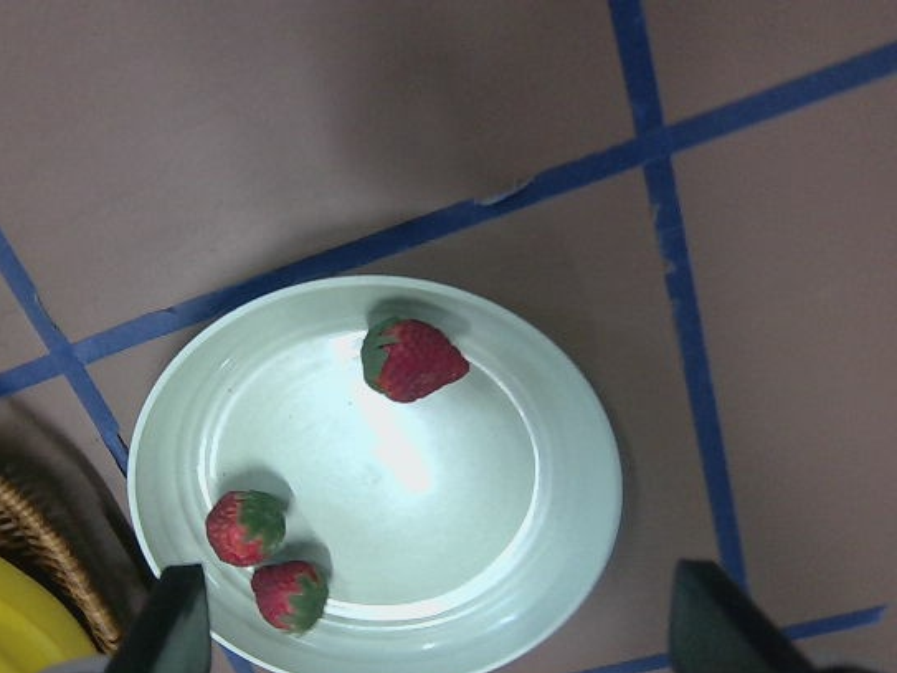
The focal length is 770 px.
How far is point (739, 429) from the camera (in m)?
0.313
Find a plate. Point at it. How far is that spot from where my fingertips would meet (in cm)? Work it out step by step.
Where the fingertips would meet: pixel (436, 582), depth ≈ 15.9 cm
Plate: pixel (486, 495), depth ≈ 32.5 cm
Forward = object depth − fingertip depth = 32.5 − 15.9 = 16.6 cm
Right of the fingertips ≈ 3.3 cm
Down from the fingertips ≈ 0.4 cm
Distance = √(forward² + right² + down²) = √(16.6² + 3.3² + 0.4²) = 16.9 cm
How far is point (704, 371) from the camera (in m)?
0.303
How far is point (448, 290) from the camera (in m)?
0.264
